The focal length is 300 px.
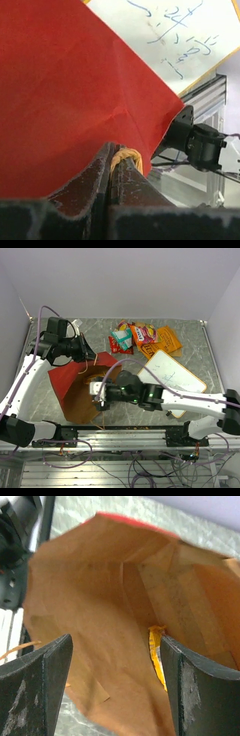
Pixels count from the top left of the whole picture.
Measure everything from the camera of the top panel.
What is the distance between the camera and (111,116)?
0.199 m

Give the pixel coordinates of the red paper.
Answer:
(0, 66)

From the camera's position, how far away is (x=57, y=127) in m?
0.189

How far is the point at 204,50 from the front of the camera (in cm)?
54.3

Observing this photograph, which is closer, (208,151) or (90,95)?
(90,95)

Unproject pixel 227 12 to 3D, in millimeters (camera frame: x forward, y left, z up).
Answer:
(497, -186, 184)

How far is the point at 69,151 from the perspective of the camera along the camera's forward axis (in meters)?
0.183

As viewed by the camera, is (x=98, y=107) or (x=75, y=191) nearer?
(x=75, y=191)

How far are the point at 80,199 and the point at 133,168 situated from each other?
3.0 centimetres

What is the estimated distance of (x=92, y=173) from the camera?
103 millimetres

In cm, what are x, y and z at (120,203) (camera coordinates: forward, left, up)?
(7.7, 0.0, -2.2)

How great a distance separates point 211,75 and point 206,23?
1.038 ft

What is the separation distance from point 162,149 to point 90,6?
38.8 cm

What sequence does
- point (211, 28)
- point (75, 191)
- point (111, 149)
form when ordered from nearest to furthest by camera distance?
point (75, 191)
point (111, 149)
point (211, 28)

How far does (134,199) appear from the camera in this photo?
8.0cm

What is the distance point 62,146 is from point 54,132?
0.010 m

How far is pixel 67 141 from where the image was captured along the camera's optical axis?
0.186 metres

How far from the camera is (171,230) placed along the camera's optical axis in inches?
1.25
